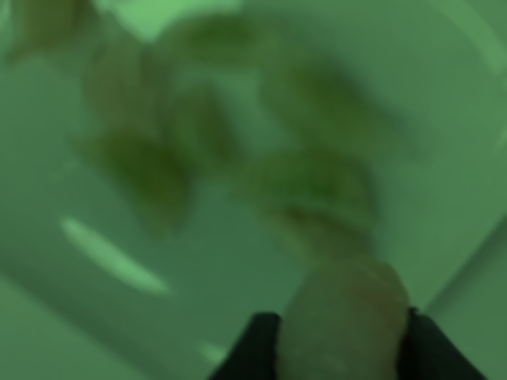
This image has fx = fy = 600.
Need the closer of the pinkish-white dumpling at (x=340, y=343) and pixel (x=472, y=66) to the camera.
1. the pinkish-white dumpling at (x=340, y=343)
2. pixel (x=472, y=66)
1
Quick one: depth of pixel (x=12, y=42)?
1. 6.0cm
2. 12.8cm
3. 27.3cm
3
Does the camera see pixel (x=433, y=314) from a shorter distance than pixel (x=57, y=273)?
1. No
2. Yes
2
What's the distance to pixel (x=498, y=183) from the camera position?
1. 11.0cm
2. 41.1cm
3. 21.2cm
3
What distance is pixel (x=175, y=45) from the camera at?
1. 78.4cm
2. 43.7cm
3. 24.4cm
3
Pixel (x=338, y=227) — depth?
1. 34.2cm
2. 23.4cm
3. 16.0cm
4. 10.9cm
2
